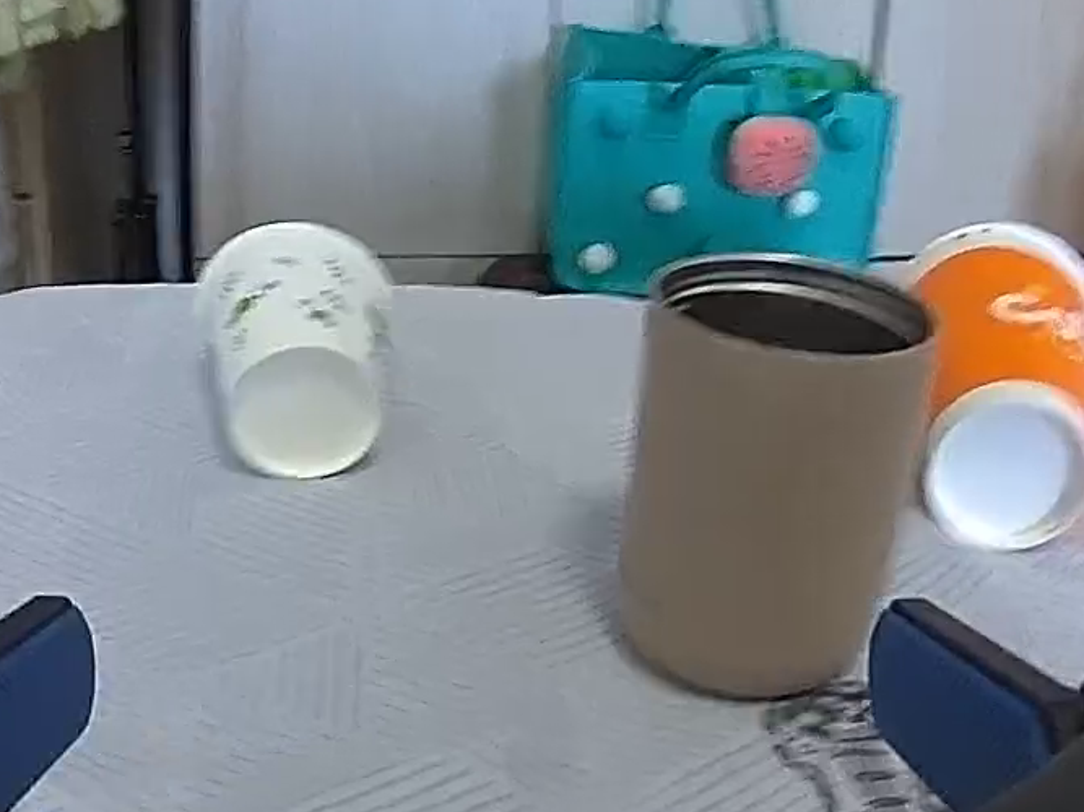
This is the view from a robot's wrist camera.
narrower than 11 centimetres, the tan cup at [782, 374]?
yes

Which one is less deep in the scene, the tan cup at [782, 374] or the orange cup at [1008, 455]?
It looks like the tan cup is nearer.

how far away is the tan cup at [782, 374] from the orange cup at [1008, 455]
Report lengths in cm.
roughly 15.9 centimetres

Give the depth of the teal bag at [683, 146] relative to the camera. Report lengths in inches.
Maybe 39.5 inches.

